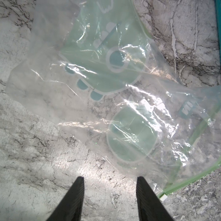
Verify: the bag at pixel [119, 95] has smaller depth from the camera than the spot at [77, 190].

No.

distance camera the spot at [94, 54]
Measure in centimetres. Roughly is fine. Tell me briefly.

The spot at [94, 54] has a depth from the camera of 23 cm.

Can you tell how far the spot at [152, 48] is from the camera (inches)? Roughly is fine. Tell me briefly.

The depth of the spot at [152, 48] is 10 in.

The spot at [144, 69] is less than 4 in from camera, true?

No.

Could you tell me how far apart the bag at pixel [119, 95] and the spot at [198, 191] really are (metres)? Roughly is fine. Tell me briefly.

The distance from the bag at pixel [119, 95] to the spot at [198, 191] is 0.26 m.

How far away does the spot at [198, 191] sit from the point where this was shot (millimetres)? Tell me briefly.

The distance between the lens and the spot at [198, 191] is 267 mm.

